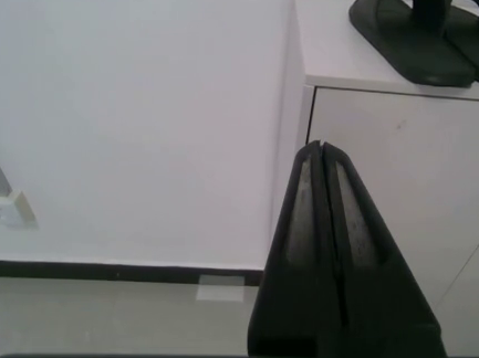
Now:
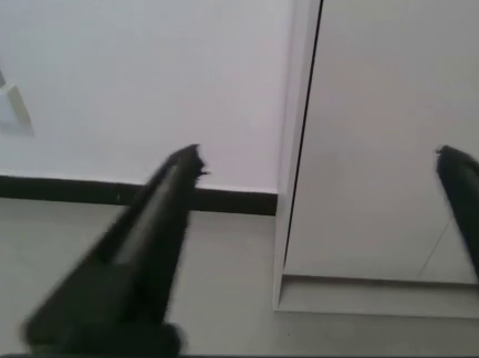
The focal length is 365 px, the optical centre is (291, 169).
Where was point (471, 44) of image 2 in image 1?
[423, 236]
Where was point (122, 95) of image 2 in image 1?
[120, 199]
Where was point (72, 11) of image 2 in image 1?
[73, 138]
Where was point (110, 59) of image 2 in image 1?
[108, 172]
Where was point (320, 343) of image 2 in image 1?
out of view
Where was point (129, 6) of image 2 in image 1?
[126, 133]
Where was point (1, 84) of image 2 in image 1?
[8, 192]
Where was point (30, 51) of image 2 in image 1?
[34, 167]
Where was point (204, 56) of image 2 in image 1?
[195, 171]
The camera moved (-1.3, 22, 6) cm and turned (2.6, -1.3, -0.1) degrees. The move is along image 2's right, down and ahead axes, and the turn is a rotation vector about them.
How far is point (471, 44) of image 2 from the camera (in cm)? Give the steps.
Same point in image 1: (423, 236)
Lens distortion: small
Without the rotation = (423, 236) rotated by (-2.6, 1.3, 0.1) degrees = (434, 254)
Parallax in y = 254 - 44 = 210 px
Pixels from centre = 254 - 169 = 85 px
Depth = (focal length * move down - pixels from centre * move ahead) / parallax = (365 * 22 - 85 * 6) / 210 = (8030 - 510) / 210 = 7520 / 210 = 35.8 cm
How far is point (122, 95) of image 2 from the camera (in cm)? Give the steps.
Same point in image 1: (120, 199)
Lens distortion: small
Without the rotation = (120, 199) rotated by (-2.6, 1.3, 0.1) degrees = (129, 215)
Parallax in y = 215 - 95 = 120 px
Pixels from centre = 215 - 169 = 46 px
Depth = (focal length * move down - pixels from centre * move ahead) / parallax = (365 * 22 - 46 * 6) / 120 = (8030 - 276) / 120 = 7754 / 120 = 64.6 cm
